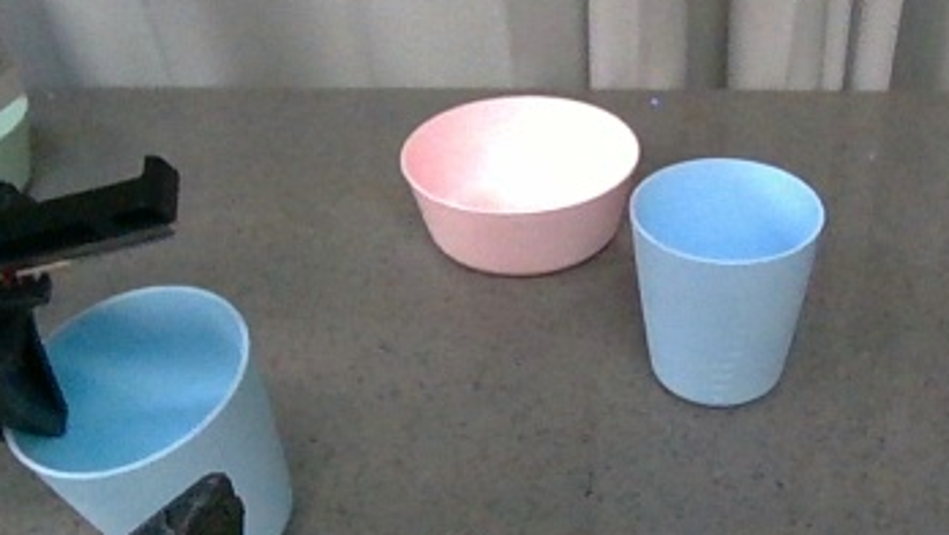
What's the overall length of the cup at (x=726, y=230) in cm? 10.4 centimeters
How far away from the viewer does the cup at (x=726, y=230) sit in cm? 47.5 centimeters
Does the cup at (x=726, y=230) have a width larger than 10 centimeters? no
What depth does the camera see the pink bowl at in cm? 60.5 centimeters
